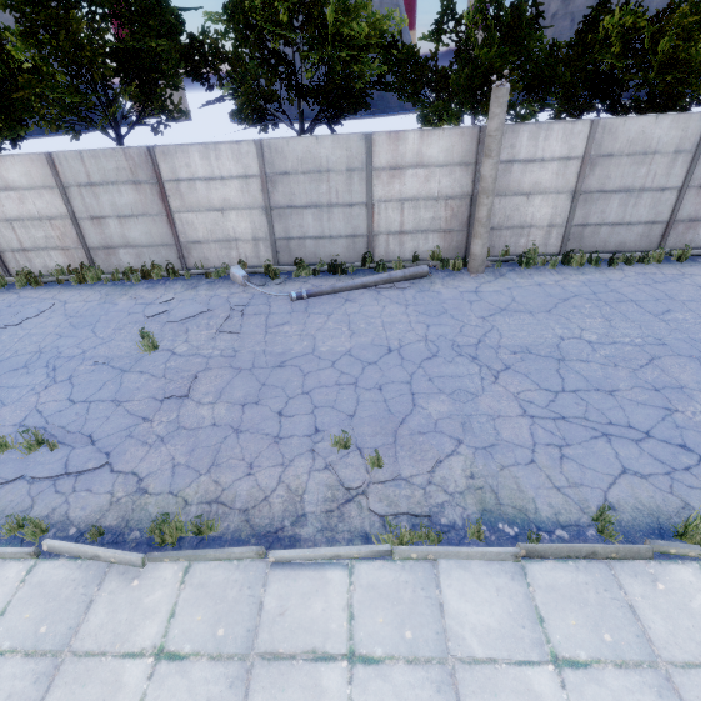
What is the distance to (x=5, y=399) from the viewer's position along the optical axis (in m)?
7.72

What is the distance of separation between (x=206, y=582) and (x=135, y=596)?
813 mm

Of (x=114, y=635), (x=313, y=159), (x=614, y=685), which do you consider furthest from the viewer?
(x=313, y=159)

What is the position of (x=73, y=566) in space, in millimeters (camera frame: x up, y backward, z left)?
(-2691, -4965, 3476)

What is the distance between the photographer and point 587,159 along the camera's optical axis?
11.0 m

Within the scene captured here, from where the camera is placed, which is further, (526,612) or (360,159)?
(360,159)

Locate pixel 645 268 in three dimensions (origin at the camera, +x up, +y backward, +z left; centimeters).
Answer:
(236, -1155, -831)

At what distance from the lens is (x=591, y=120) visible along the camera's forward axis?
34.4ft

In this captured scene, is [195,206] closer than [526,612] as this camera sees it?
No

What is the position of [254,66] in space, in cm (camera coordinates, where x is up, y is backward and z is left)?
(1221, -1661, 416)

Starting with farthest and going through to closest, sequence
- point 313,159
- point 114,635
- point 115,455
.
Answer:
point 313,159 → point 115,455 → point 114,635

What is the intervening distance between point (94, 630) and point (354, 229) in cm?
1067

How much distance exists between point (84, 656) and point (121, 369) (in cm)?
551

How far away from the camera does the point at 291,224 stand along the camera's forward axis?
12.0m

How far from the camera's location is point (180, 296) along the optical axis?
37.0 ft

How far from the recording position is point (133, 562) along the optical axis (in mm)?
4882

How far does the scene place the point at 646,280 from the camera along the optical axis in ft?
35.7

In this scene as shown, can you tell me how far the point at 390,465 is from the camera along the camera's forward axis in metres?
6.10

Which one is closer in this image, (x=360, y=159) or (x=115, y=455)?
(x=115, y=455)

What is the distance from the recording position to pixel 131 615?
4.50m

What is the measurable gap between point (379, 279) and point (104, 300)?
7.94 metres

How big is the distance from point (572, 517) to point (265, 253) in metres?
10.5

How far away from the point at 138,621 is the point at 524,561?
175 inches
